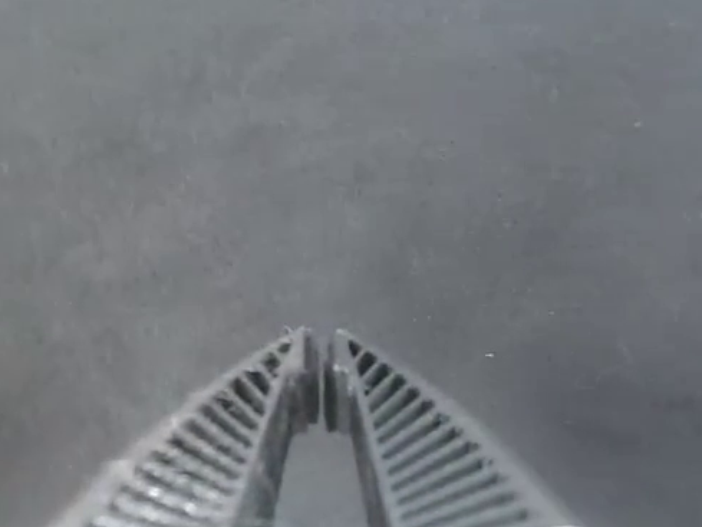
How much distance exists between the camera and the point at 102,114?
218 millimetres

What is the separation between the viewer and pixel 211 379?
0.612 ft

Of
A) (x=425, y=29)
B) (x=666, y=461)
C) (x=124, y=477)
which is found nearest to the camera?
(x=124, y=477)

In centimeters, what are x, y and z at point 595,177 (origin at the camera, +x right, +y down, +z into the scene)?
(7.1, -2.5, 18.7)

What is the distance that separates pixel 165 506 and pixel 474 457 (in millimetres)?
44

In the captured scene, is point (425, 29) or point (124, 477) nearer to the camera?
point (124, 477)

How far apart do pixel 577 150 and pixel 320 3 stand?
0.320 feet

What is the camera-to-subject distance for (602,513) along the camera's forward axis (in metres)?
0.161

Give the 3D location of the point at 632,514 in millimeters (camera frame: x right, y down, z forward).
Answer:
(71, 63, 160)

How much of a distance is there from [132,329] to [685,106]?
176mm

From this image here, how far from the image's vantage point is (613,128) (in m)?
0.191

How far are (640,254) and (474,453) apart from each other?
0.358 ft

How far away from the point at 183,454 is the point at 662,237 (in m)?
0.144

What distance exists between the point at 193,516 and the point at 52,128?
172 millimetres

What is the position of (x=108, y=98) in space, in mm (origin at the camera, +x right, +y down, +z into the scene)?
(-80, -54, 219)

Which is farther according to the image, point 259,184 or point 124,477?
point 259,184

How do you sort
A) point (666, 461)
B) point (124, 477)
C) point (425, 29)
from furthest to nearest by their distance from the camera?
point (425, 29)
point (666, 461)
point (124, 477)

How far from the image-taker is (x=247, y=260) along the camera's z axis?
0.195 m

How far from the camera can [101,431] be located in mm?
187

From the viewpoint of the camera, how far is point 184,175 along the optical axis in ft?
0.678

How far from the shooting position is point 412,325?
0.182 meters

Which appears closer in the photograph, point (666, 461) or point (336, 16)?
point (666, 461)

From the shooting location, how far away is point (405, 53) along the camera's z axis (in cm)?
20.9
